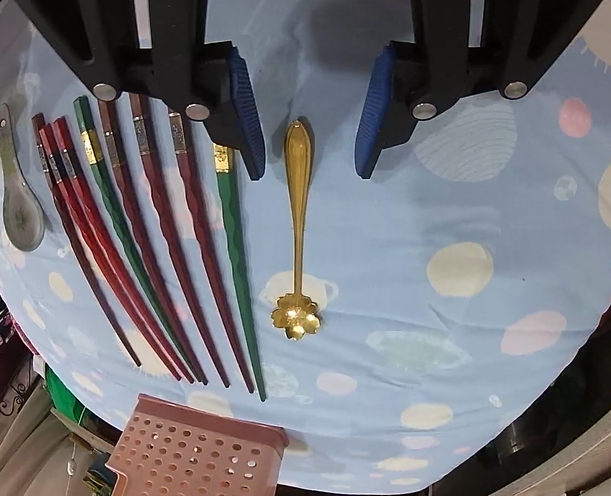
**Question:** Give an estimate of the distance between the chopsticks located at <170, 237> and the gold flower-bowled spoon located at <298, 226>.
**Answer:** 7.4 cm.

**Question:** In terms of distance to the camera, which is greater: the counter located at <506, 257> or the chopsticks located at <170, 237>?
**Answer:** The chopsticks.

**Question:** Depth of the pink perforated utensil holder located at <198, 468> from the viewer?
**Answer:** 23.7 cm.

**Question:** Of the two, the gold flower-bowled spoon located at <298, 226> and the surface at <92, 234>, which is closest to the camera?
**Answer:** The gold flower-bowled spoon located at <298, 226>.

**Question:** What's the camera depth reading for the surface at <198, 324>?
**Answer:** 20.3 cm.

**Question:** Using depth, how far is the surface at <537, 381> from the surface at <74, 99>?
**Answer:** 37.3 cm.

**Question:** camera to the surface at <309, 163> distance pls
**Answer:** 13.1 cm.

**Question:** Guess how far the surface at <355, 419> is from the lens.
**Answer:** 24.3 cm.

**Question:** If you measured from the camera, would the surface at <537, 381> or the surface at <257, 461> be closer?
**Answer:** The surface at <537, 381>.

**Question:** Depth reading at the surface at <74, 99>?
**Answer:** 12.9 cm.

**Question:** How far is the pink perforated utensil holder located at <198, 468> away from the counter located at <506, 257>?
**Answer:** 30.9 cm.

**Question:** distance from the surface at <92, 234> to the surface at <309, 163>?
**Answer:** 15.9 cm.

